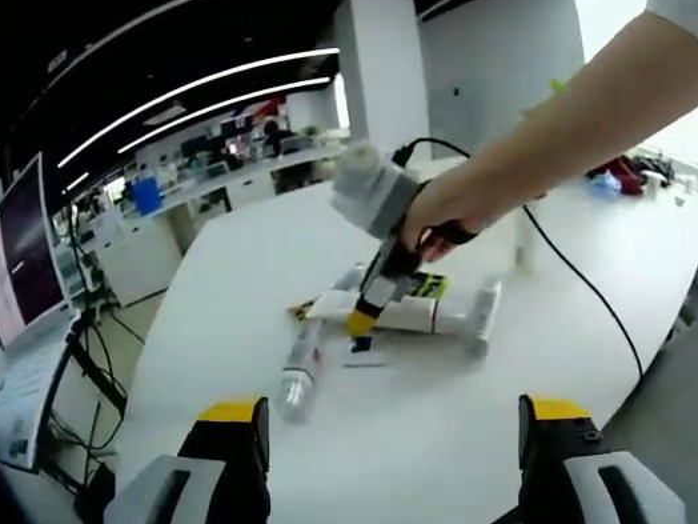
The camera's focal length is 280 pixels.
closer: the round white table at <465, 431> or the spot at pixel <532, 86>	the round white table at <465, 431>
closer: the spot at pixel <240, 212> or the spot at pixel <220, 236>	the spot at pixel <220, 236>
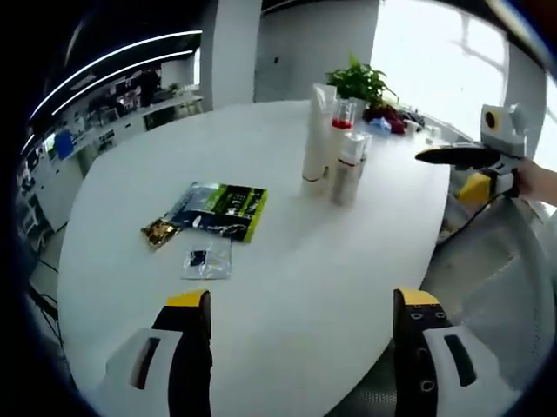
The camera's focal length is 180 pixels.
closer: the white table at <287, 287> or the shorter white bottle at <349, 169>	the white table
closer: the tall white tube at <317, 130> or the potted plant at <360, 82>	the tall white tube
